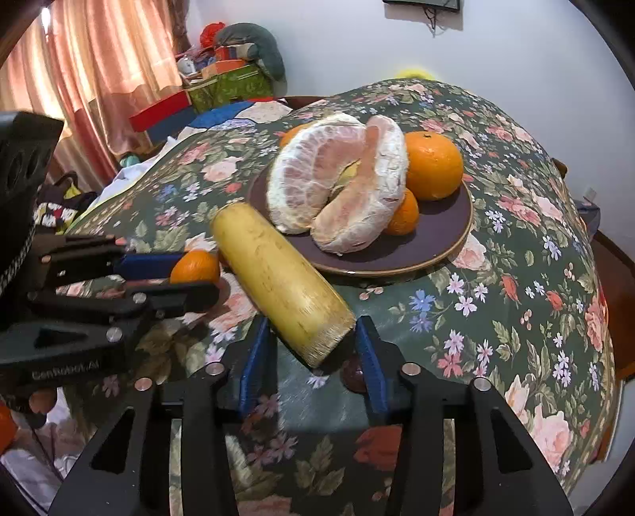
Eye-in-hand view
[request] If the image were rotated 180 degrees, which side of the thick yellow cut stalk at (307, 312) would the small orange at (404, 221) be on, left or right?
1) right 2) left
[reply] 2
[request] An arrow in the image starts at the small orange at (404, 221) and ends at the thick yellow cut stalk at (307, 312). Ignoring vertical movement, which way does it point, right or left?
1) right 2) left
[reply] 2
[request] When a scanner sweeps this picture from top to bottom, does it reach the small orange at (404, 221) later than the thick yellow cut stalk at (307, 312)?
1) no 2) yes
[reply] 1
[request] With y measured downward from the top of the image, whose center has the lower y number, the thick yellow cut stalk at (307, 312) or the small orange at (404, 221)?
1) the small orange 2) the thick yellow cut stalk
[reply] 1
